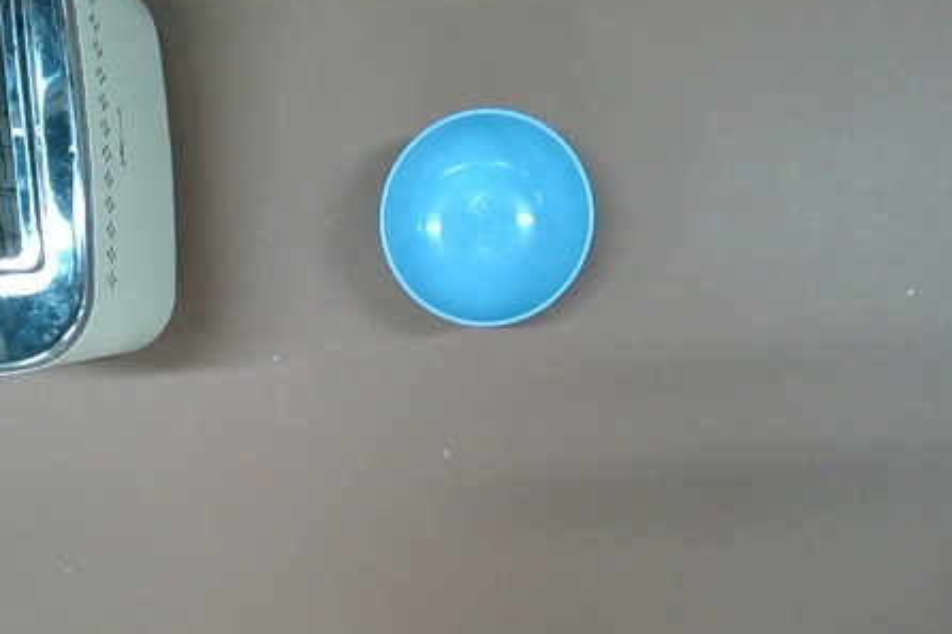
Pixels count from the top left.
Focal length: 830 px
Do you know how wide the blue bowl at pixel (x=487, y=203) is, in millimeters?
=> My estimate is 138 mm.
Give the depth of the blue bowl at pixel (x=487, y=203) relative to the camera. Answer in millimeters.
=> 561 mm.
